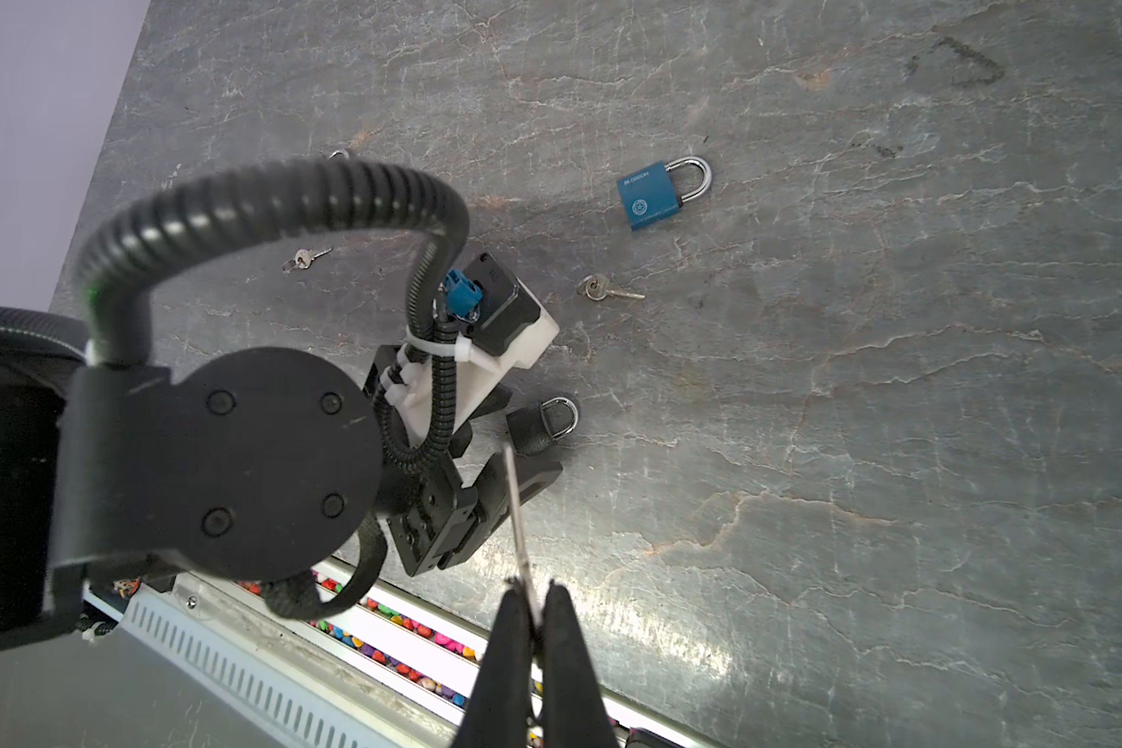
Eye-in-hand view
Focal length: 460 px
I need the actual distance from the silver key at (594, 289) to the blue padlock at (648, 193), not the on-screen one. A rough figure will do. 7 centimetres
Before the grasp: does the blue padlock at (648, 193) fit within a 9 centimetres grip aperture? yes
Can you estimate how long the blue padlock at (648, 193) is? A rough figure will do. 7 centimetres
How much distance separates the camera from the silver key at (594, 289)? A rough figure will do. 33 centimetres
